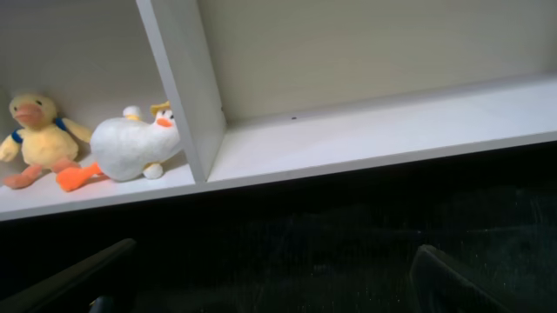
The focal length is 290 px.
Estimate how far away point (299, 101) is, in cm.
47.2
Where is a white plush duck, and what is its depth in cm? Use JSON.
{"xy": [134, 144], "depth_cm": 32.4}
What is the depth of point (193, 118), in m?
0.308
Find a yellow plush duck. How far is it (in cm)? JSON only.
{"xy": [43, 139], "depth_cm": 38.8}
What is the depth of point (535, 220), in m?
0.304
